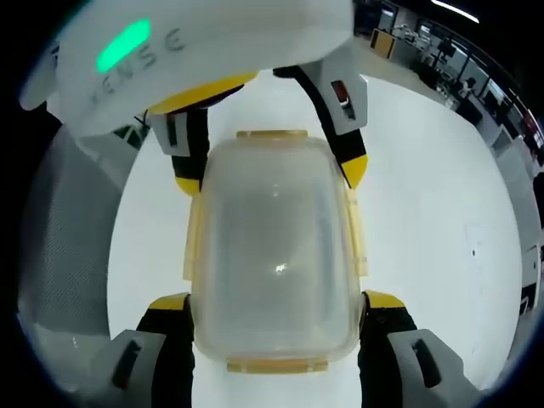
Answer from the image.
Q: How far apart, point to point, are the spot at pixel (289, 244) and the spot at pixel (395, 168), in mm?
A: 208
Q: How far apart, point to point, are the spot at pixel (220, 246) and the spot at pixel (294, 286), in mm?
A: 64
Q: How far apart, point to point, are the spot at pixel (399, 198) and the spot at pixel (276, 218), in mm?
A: 180
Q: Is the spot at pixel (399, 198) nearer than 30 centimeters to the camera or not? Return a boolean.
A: true
